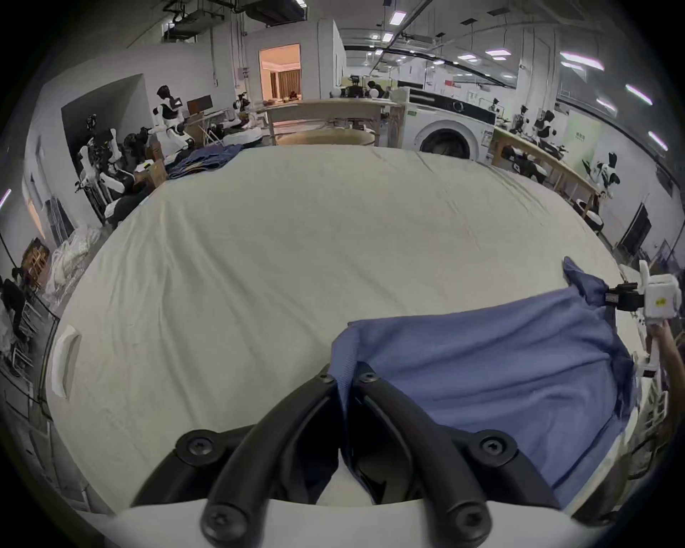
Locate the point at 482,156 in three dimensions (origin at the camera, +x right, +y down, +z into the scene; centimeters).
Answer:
(89.9, -76.3, 96.4)

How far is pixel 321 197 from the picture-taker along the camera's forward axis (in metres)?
0.385

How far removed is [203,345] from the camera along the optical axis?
0.186 m

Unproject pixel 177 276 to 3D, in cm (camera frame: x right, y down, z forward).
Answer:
(-25.3, 0.3, 24.5)

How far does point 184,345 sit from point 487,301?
39.1 centimetres

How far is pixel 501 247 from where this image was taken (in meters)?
0.308

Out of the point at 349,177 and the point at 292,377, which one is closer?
the point at 292,377

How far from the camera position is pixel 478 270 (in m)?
0.268

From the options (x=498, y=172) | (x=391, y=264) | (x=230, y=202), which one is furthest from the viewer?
(x=498, y=172)

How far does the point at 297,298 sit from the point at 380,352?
12.0 centimetres

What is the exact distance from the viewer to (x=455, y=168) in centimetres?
57.7

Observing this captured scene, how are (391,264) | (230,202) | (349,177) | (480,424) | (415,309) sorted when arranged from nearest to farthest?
1. (480,424)
2. (415,309)
3. (391,264)
4. (230,202)
5. (349,177)

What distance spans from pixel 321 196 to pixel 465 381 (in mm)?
382

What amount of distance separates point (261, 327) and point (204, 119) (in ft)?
15.226

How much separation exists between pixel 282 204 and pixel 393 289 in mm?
265

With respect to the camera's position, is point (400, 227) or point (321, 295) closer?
point (321, 295)

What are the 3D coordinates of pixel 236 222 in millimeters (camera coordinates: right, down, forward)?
(-193, -96, 330)

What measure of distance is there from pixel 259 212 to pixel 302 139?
1.285 meters

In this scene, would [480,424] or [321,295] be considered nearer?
[480,424]

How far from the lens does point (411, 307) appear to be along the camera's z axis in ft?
0.751

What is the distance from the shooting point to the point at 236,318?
211 millimetres

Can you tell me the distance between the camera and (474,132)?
852mm

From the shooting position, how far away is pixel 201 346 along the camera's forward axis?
0.184 meters
